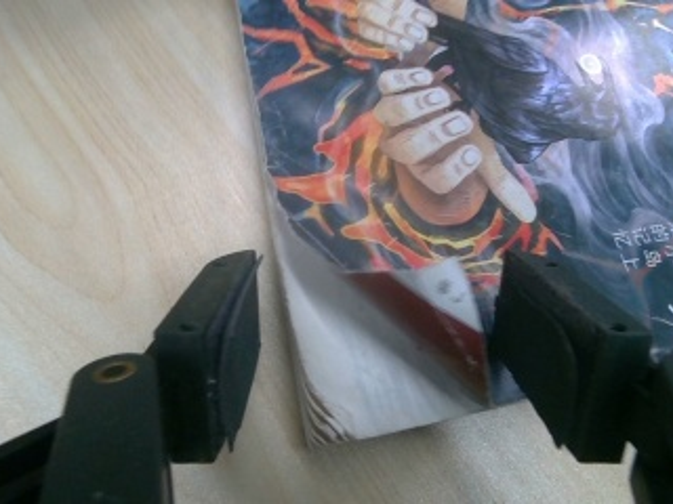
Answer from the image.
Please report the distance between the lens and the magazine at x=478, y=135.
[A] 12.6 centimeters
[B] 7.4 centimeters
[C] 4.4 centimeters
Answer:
[A]
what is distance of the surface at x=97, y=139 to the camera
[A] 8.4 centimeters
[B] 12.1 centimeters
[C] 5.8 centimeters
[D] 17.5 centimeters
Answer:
[B]
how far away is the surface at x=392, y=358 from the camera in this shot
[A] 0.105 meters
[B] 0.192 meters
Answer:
[A]
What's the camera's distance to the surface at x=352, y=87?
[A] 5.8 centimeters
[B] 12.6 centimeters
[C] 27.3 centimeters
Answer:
[B]
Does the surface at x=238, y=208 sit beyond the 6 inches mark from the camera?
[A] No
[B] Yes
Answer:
[A]
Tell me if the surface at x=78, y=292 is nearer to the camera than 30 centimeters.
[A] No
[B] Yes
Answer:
[B]
